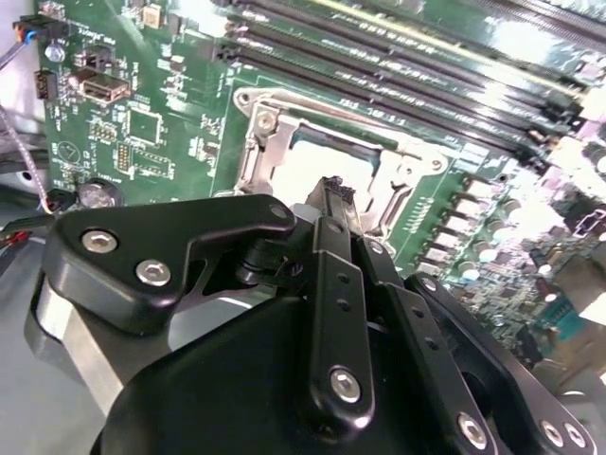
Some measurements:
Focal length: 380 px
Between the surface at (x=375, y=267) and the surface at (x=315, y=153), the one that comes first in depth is the surface at (x=375, y=267).
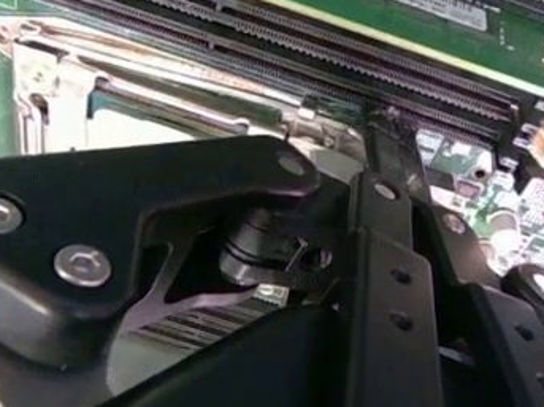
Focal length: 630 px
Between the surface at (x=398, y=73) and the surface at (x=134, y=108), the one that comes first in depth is the surface at (x=398, y=73).
